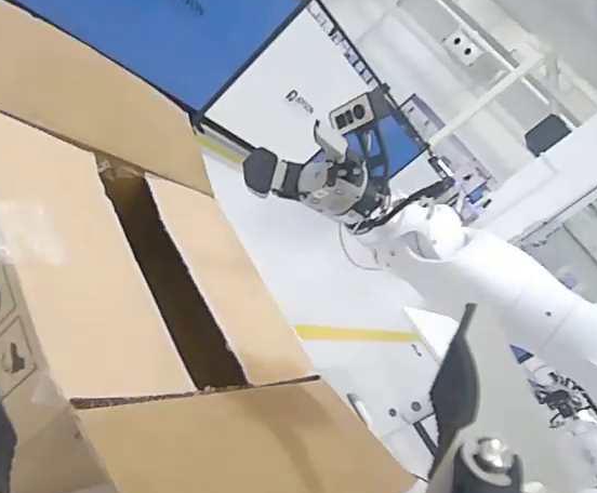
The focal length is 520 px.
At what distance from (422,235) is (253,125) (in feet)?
11.169

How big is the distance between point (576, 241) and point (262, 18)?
208.47 inches

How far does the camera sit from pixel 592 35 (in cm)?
630.5

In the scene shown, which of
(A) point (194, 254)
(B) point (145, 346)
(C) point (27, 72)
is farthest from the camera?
(A) point (194, 254)

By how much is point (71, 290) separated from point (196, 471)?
12.9 centimetres

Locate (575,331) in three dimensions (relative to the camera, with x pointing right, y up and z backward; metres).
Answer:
(0.313, -0.098, -0.638)

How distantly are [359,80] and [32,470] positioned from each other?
4.134 m

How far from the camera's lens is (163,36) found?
9.468 ft

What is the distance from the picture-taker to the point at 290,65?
11.849 feet

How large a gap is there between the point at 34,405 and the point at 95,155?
241 mm

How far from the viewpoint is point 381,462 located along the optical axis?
421 millimetres

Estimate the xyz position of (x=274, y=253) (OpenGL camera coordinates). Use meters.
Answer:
(-0.150, -0.044, -3.274)

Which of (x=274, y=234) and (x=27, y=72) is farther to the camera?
(x=274, y=234)

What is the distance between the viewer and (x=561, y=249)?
693.3 centimetres

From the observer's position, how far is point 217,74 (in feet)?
10.943

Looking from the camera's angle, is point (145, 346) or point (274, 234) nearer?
point (145, 346)

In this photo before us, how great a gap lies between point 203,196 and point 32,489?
33.6cm

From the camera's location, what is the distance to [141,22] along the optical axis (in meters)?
2.731

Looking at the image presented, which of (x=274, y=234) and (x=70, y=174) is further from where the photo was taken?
(x=274, y=234)

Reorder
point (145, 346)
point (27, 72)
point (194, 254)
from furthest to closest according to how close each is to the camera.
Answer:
point (194, 254) > point (27, 72) > point (145, 346)

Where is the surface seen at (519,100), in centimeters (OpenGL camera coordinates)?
(256.8, 171.8, -668.5)

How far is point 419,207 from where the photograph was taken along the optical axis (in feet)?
2.141

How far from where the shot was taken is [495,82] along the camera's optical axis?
21.788ft
